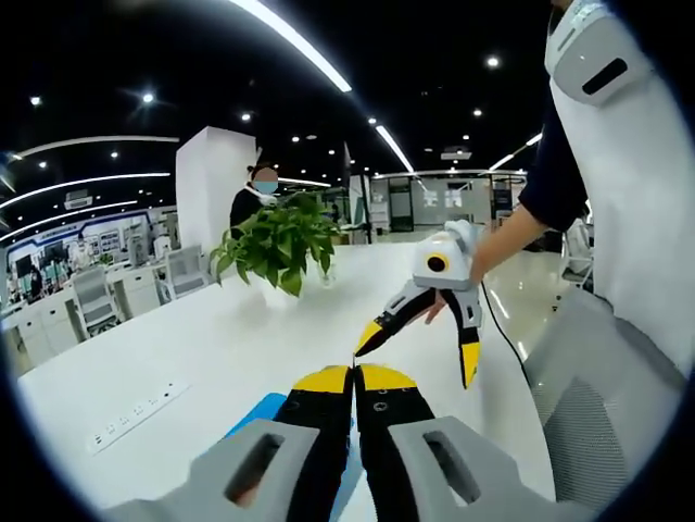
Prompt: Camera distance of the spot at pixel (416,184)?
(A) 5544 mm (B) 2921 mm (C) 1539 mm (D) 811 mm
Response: A

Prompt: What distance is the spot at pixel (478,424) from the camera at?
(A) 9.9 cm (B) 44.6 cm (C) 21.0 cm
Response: C

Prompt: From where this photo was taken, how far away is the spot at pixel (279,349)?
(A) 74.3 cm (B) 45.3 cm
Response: B

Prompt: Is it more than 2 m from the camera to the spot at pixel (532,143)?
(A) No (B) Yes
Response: B

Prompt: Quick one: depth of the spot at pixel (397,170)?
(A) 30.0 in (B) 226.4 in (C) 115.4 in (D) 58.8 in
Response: B

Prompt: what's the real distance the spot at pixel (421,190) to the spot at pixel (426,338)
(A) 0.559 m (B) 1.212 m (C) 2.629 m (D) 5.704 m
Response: D

